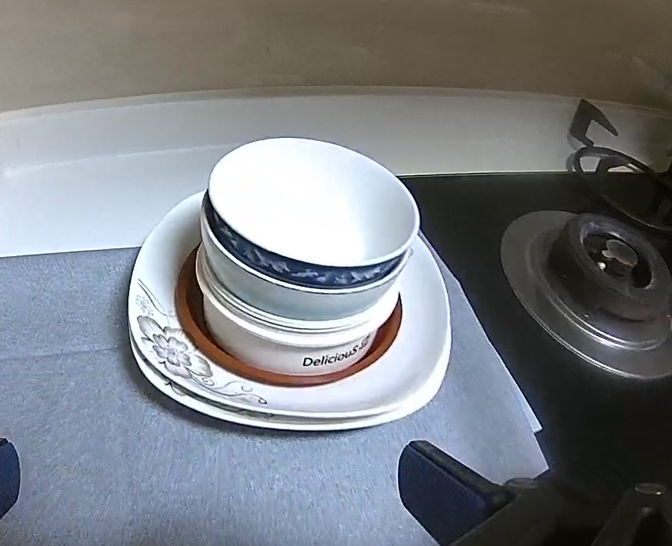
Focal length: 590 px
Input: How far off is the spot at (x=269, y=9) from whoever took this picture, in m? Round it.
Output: 0.49
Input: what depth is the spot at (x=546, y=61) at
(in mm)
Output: 636
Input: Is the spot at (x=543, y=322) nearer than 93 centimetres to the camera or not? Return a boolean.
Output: true
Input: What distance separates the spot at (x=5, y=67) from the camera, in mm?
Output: 428
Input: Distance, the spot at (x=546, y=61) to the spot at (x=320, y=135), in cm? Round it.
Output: 30
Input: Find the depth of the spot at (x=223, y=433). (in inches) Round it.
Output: 13
